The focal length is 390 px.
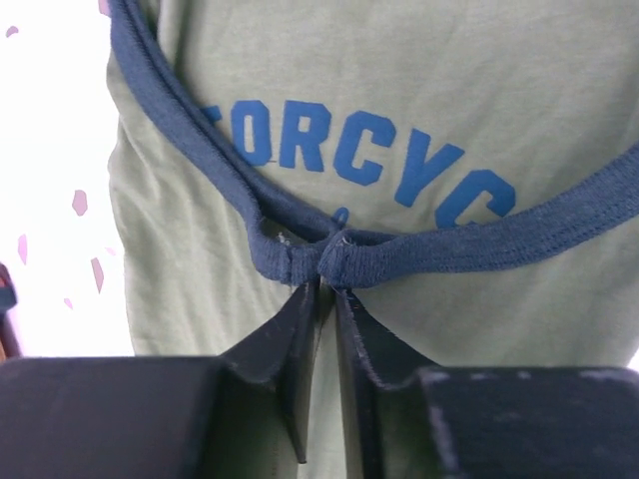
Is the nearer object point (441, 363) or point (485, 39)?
point (441, 363)

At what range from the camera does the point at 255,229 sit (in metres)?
0.160

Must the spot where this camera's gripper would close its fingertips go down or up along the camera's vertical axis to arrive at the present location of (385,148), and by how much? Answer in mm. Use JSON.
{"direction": "up", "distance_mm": 54}

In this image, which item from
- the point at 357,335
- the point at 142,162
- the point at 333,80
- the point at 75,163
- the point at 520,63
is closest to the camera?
the point at 357,335

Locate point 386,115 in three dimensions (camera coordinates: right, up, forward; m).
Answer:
(0.021, 0.047, 0.141)

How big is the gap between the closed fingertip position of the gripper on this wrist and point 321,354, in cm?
3.3

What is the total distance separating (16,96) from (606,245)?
29.7cm

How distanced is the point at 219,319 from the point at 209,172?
73mm

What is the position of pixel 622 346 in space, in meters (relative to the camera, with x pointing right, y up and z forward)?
(0.097, -0.033, 0.127)

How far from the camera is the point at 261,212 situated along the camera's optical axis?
0.163m

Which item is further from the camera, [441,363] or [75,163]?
[75,163]

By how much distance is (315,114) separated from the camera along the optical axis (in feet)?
0.500

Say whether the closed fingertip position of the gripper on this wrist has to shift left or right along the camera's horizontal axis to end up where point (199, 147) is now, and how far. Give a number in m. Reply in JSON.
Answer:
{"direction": "left", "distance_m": 0.053}

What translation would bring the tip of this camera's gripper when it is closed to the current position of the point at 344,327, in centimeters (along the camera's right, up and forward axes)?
(0.7, -0.7, -3.1)

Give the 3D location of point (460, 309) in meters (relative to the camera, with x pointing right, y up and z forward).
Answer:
(0.050, -0.024, 0.146)

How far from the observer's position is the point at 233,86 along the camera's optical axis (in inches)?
6.45

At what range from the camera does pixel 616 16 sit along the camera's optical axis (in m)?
0.108

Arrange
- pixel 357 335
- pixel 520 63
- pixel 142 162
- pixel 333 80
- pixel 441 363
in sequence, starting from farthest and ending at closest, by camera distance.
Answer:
pixel 142 162, pixel 333 80, pixel 520 63, pixel 357 335, pixel 441 363

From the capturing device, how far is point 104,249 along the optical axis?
0.229 metres

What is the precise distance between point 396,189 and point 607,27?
7.7 cm

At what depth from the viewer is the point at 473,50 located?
0.125m

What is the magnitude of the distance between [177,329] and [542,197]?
0.181 m

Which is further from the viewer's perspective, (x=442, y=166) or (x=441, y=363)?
(x=442, y=166)

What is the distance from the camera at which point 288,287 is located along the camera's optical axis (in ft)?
0.562

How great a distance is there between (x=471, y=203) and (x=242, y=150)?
0.097 metres

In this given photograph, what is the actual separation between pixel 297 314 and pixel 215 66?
116 mm

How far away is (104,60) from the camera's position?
0.188 metres
